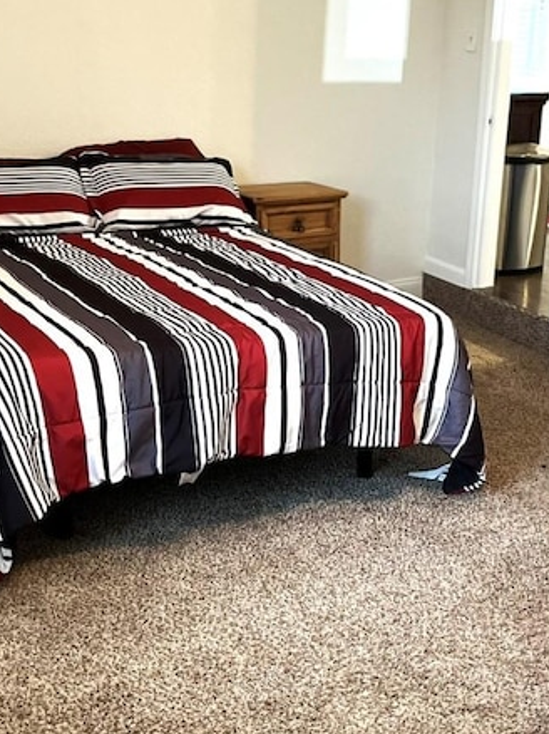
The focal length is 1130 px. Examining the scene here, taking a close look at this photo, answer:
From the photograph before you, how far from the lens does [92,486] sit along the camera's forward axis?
303 cm

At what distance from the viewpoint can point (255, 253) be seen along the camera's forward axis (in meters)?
4.14

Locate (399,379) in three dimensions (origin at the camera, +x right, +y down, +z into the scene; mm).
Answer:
(372, 37, 3360)

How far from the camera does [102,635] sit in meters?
2.77

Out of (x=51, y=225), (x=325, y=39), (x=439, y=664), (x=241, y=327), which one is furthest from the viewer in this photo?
(x=325, y=39)

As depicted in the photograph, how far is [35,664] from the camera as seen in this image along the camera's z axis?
265cm

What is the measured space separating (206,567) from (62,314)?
2.77 ft

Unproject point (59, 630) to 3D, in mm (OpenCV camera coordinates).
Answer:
(-517, 634, 2781)

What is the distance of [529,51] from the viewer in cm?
674

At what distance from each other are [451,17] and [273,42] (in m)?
0.95

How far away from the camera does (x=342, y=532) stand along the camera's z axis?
3.31 m

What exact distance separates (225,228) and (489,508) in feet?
5.50

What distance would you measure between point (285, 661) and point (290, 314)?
1082 mm

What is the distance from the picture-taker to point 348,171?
5445mm

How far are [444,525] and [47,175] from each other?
7.01ft

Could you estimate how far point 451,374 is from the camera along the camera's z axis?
3.42 meters

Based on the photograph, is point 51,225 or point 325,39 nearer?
point 51,225

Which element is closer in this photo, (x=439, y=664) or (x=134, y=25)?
(x=439, y=664)

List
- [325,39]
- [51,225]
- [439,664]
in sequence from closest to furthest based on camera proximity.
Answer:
[439,664] → [51,225] → [325,39]

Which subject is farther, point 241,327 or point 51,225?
point 51,225

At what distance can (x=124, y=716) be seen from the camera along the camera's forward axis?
2476 millimetres

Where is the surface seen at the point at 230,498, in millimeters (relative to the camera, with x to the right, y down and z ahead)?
(-134, 400, 3487)

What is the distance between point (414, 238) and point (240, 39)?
1395mm
